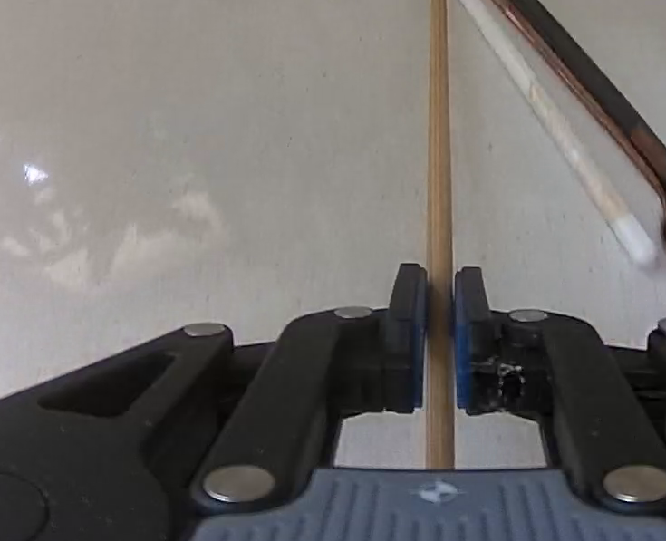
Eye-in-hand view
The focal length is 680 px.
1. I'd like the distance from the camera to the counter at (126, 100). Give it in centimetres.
23.1 cm
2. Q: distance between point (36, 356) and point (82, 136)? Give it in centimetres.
7.9 cm
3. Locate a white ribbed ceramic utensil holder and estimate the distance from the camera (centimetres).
not in view
